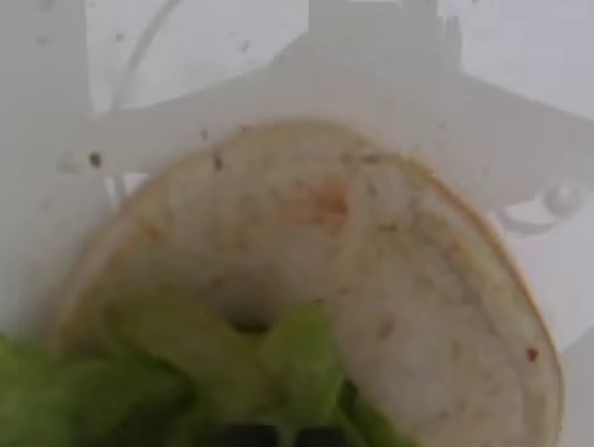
which farther the spot at x=256, y=436 vs the spot at x=364, y=58: the spot at x=364, y=58
line length the spot at x=449, y=156 to the spot at x=364, y=58: 0.022 m
the spot at x=421, y=170 camera range: 0.157 m
range to the spot at x=449, y=156: 0.164 m
